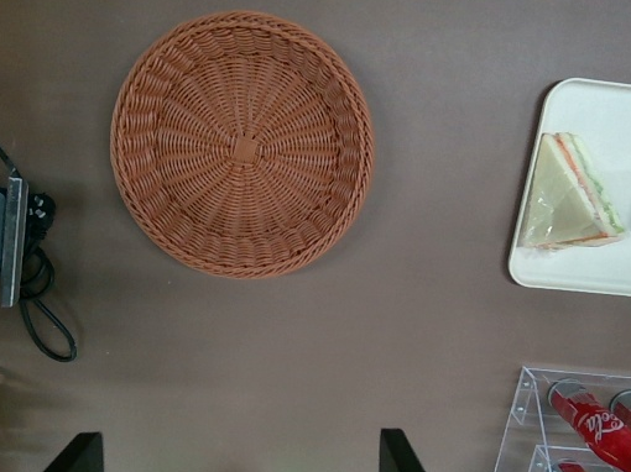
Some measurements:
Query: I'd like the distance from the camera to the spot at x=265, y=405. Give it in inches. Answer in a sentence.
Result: From the lens, the spot at x=265, y=405 is about 26.7 in away.
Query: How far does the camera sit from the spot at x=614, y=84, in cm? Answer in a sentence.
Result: Seen from the camera, the spot at x=614, y=84 lies at a depth of 58.5 cm.
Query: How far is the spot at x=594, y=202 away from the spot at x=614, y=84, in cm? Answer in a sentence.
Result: Measured in 3D, the distance from the spot at x=594, y=202 to the spot at x=614, y=84 is 15.1 cm.
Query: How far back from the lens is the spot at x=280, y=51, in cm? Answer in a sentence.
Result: The spot at x=280, y=51 has a depth from the camera of 54.1 cm.
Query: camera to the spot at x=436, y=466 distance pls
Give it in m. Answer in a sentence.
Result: The camera sees the spot at x=436, y=466 at a depth of 0.715 m.
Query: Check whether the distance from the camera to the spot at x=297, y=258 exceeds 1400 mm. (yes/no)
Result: No
